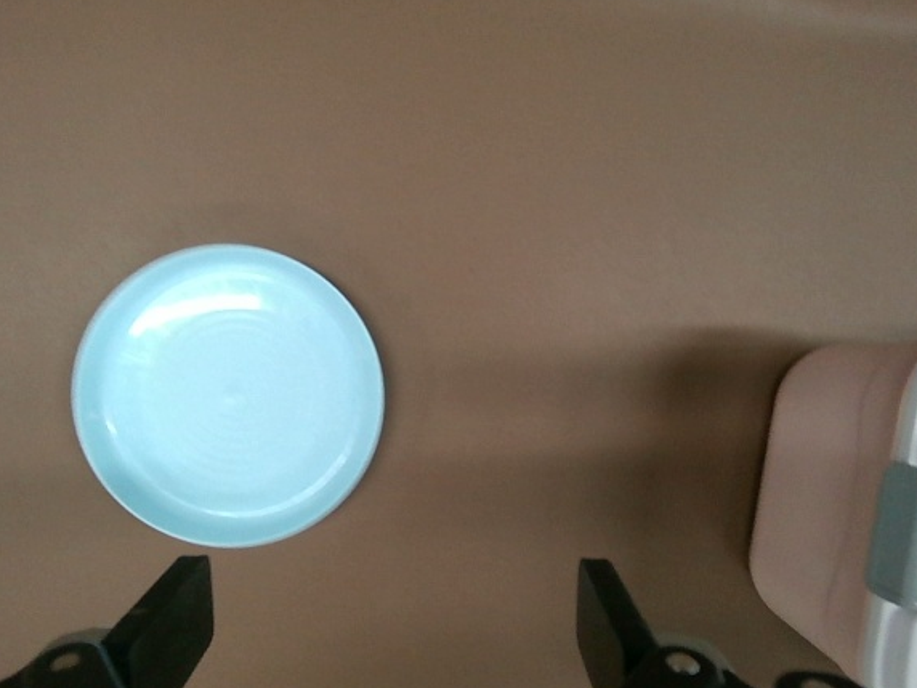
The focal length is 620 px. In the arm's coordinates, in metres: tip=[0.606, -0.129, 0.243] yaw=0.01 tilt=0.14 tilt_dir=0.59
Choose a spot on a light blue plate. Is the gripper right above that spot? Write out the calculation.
Light blue plate: at (230, 392)
Spot straight below the gripper: (374, 453)
Error right in the image ≈ -0.091 m
Error up in the image ≈ 0.041 m
Image right, in the arm's axes = (cos(yaw), sin(yaw)) = (cos(0.01), sin(0.01)) = (1.000, 0.010)
Image up, in the arm's axes = (-sin(yaw), cos(yaw)) = (-0.010, 1.000)
Move = error right * image right + error up * image up = -0.091 * (1.000, 0.010) + 0.041 * (-0.010, 1.000) = (-0.091, 0.040) m
Goal = tip + move = (0.606, -0.129) + (-0.091, 0.040) = (0.515, -0.089) m
Distance to move = sqrt((-0.091)^2 + 0.040^2) = 0.099 m
Lined up (within 0.02 m)? 0.099 >= 0.02, so no
